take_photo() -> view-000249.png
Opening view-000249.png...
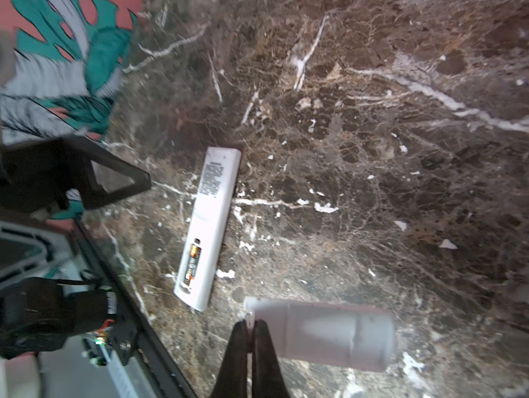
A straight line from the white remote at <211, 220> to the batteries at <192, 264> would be 56 mm long.
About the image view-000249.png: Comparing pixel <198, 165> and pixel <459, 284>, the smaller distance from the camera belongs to pixel <459, 284>.
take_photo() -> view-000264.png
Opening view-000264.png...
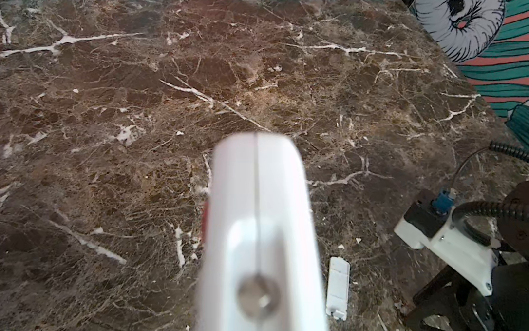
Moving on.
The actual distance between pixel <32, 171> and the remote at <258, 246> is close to 360 mm.
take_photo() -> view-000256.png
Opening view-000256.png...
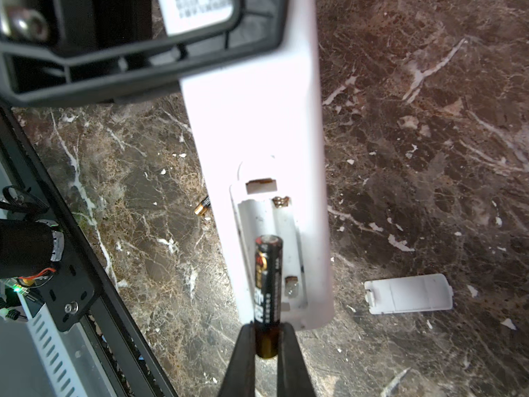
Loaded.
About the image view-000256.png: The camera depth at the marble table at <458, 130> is 201 mm.
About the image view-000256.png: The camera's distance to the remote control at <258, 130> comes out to 82 mm.
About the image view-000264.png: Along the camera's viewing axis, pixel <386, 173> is 502 mm out.
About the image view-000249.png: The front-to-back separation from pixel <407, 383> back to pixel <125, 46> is 378 mm.
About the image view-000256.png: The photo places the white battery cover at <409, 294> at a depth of 190 mm.
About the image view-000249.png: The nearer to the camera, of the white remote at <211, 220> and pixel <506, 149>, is pixel <506, 149>.
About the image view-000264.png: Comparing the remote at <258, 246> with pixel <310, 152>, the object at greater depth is pixel <310, 152>.
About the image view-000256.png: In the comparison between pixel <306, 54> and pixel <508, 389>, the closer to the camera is pixel <306, 54>.
